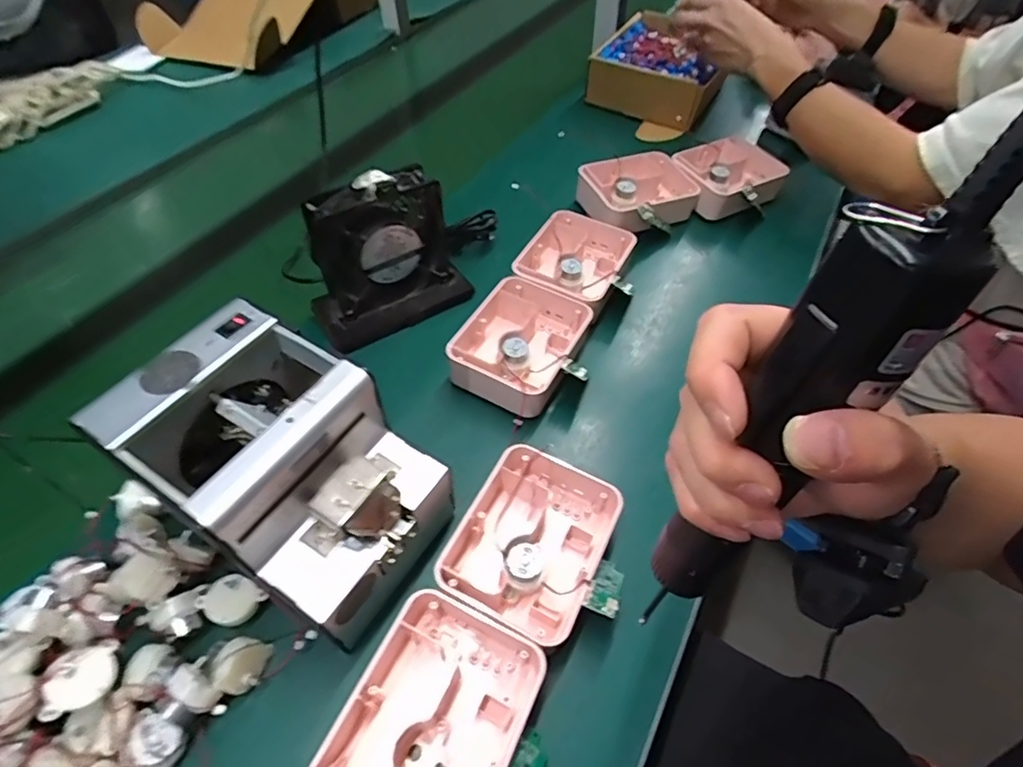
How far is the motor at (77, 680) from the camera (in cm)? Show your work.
Edge pixels: (37, 719), (118, 642)
Real size ≈ 6.6 cm
Size in the image = sqrt((118 - 37)^2 + (719 - 642)^2) = 112 px
Focal length ≈ 540 px
Depth = focal length * real size / size in the image = 540 * 6.6 / 112 = 31.8 cm
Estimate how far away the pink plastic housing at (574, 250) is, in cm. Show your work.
Edge pixels: (519, 254), (631, 294)
Real size ≈ 13.3 cm
Size in the image = sqrt((631 - 519)^2 + (294 - 254)^2) = 119 px
Depth = focal length * real size / size in the image = 540 * 13.3 / 119 = 60.4 cm
